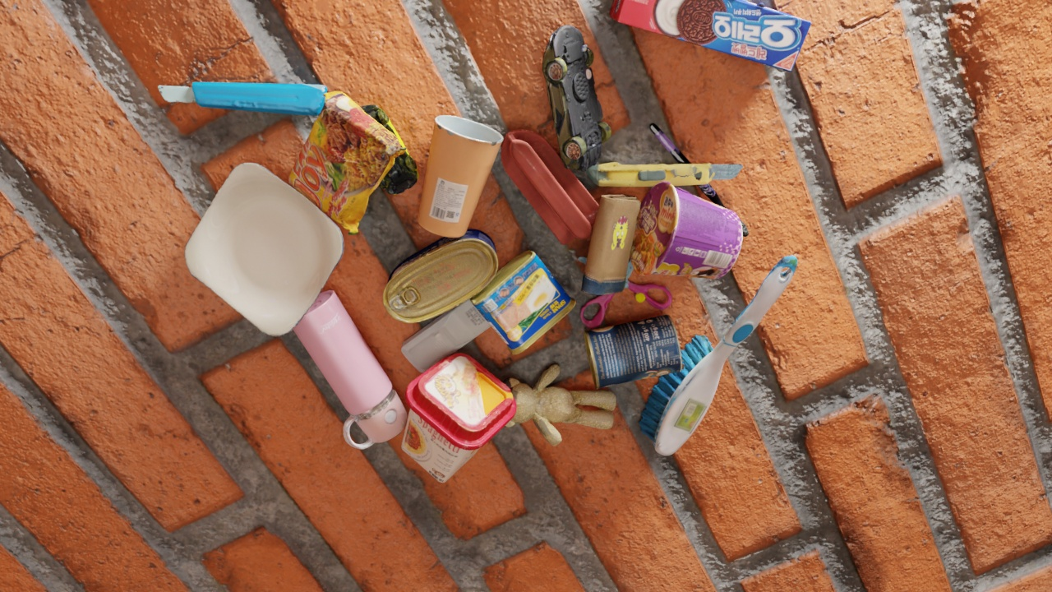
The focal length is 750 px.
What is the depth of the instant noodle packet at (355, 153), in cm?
83.3
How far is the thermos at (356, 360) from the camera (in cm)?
93.4
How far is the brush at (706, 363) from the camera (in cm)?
94.0
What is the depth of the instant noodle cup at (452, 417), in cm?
93.8
